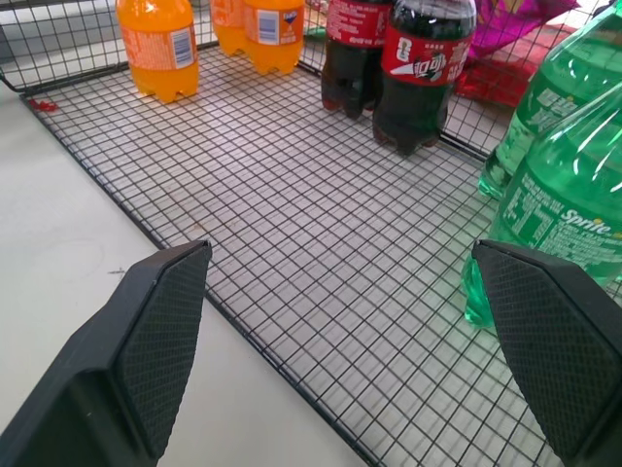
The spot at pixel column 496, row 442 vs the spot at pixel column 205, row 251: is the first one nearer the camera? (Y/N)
N

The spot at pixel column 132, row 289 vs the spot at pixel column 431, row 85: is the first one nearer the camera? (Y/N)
Y

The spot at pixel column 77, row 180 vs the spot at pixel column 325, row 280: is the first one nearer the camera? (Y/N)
N

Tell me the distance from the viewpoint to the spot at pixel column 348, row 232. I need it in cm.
about 28cm

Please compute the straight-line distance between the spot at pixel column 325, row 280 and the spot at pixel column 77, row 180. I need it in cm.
about 21cm

